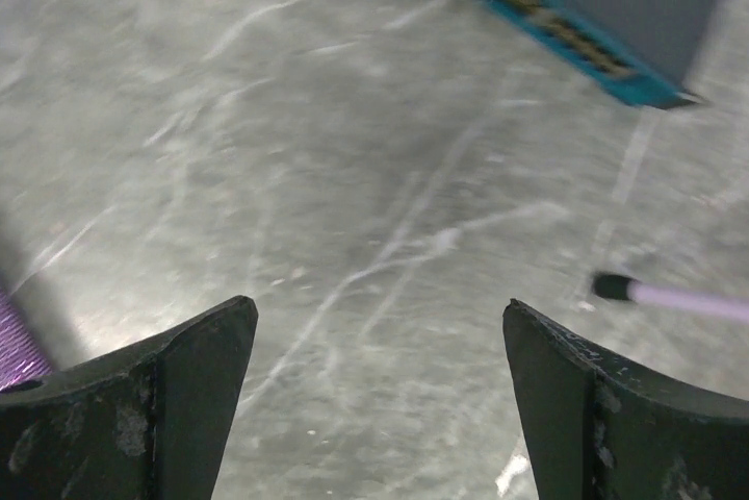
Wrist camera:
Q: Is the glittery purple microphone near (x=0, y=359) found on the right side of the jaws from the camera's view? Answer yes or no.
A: no
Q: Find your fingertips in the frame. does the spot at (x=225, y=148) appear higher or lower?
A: In the frame, the spot at (x=225, y=148) appears higher than the fingertips.
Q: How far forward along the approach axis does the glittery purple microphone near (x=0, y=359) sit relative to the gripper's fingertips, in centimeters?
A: Around 1.2 centimeters to go.
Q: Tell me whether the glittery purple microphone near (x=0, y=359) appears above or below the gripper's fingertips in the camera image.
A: The glittery purple microphone near (x=0, y=359) appears below the gripper's fingertips in the camera image.
